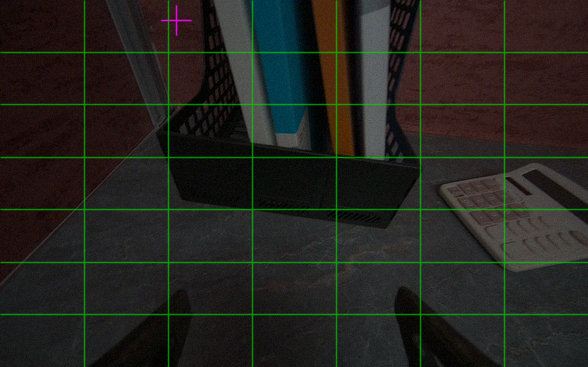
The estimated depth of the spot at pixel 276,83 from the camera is 16.2 cm.
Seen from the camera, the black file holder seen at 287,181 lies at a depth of 21.5 cm.
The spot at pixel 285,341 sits 16.4 cm from the camera.
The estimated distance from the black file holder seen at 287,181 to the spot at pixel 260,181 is 2.8 cm.
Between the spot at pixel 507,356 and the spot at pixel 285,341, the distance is 18.2 cm.
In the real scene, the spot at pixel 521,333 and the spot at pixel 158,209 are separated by 37.5 cm, point to point.
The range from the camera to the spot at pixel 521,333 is 18.0 cm.
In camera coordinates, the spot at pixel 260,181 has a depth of 21.9 cm.
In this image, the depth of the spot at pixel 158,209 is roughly 24.2 cm.
